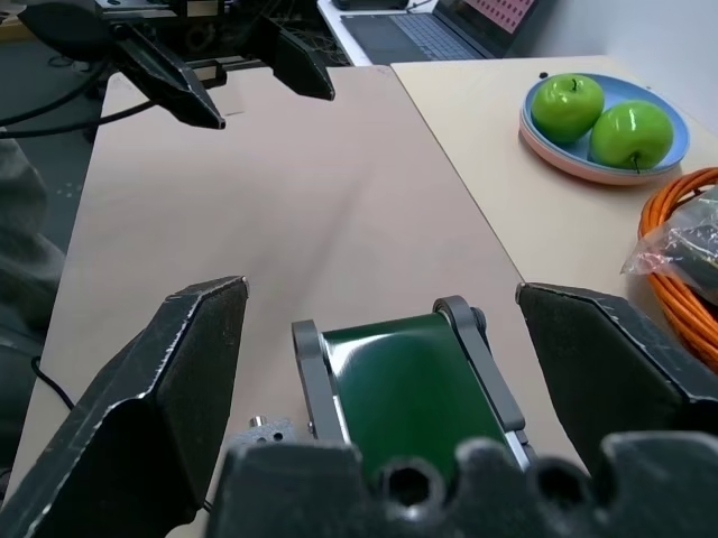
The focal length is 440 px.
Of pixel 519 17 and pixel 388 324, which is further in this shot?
pixel 519 17

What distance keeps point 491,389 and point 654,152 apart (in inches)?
13.93

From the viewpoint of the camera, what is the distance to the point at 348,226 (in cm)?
40.9

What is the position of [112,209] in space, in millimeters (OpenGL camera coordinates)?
(-217, 53, -397)

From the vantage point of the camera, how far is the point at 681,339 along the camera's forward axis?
13.34 inches

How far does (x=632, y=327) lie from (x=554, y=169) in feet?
1.556

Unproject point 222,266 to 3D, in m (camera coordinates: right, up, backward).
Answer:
(-0.108, 0.001, -0.368)

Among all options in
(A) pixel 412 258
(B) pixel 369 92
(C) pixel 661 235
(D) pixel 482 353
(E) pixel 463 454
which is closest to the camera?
(E) pixel 463 454

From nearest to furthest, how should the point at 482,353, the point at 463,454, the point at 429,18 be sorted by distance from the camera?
the point at 463,454 < the point at 482,353 < the point at 429,18

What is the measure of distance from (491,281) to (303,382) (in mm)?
213

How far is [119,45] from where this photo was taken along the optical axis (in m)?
0.207

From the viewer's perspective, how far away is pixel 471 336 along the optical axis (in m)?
0.254

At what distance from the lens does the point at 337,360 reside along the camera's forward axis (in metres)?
0.241

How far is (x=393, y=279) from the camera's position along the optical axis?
0.375 metres

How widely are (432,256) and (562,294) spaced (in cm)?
31.4

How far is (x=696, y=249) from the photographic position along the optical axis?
0.301 meters

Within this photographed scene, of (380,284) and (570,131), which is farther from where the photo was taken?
(570,131)

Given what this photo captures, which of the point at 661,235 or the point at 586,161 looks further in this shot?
the point at 586,161

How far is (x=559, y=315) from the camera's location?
8.6 cm

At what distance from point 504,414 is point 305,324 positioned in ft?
0.380

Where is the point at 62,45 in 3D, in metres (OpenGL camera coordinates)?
(-0.133, 0.102, -0.200)

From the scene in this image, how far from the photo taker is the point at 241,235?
39.1cm

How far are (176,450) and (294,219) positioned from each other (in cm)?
35.5
